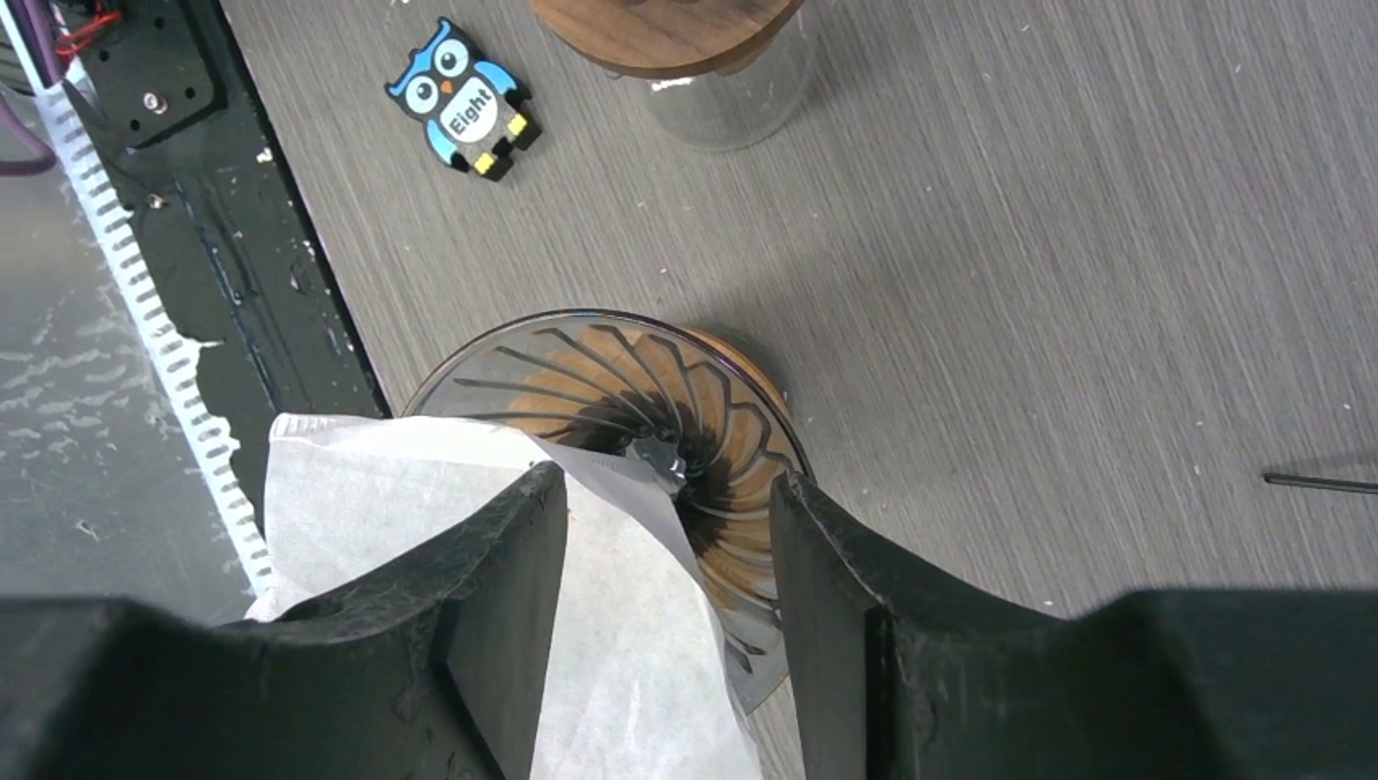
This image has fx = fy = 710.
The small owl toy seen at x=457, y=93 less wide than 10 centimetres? Yes.
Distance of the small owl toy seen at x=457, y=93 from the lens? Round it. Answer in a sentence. I'd estimate 34 centimetres.
